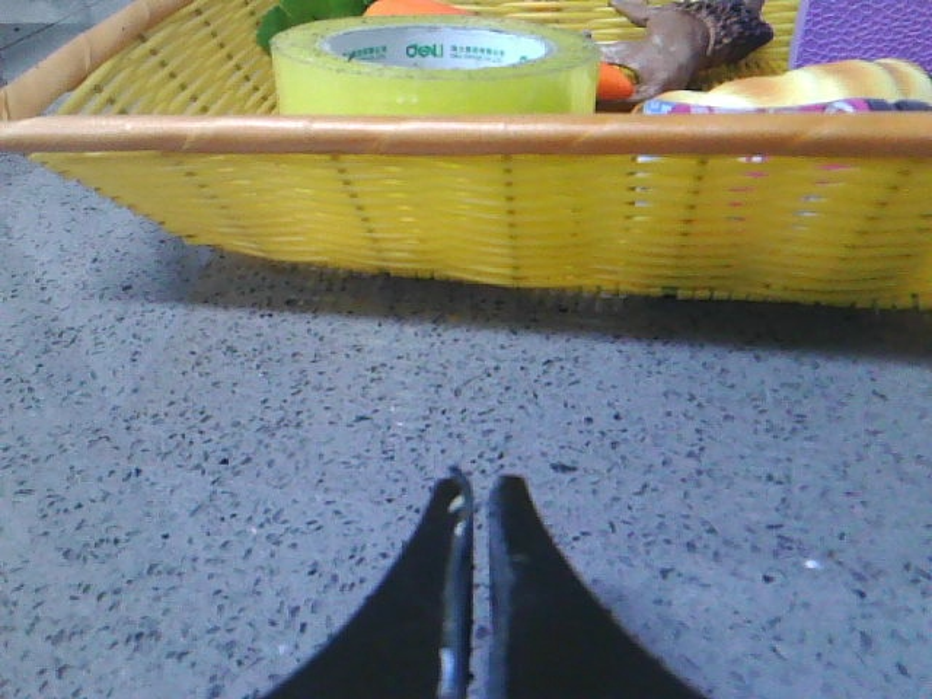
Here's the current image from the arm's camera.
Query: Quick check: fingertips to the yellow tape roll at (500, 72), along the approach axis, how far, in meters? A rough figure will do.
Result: Roughly 0.13 meters.
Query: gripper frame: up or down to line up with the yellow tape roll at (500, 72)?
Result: Up.
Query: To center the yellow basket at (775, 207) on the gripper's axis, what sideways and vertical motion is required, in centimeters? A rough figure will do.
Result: 7 centimeters to the right, 4 centimeters up.
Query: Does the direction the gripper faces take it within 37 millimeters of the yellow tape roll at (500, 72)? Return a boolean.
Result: False
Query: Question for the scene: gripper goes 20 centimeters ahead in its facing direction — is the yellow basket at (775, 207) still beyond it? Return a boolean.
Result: False
